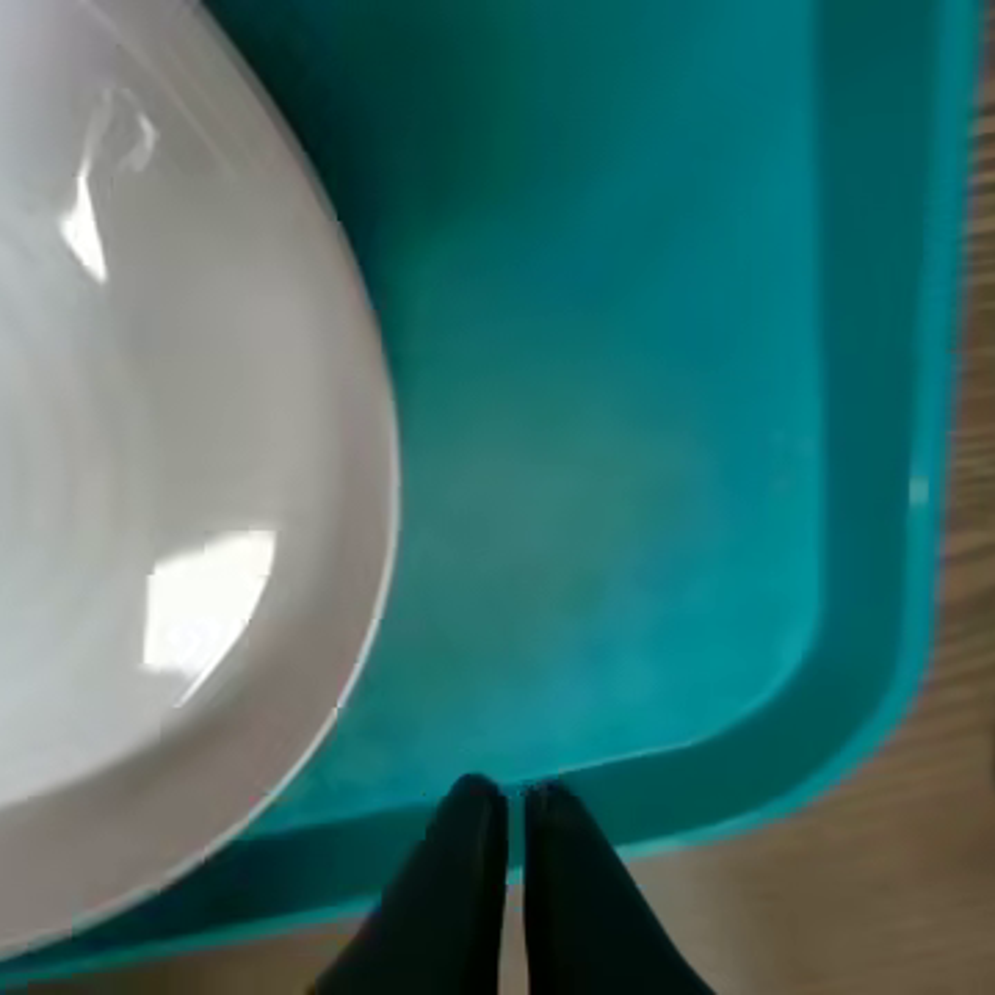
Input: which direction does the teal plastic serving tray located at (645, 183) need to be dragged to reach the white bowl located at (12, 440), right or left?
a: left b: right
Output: a: left
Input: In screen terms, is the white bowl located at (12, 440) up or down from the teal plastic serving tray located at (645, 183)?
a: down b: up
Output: a: down
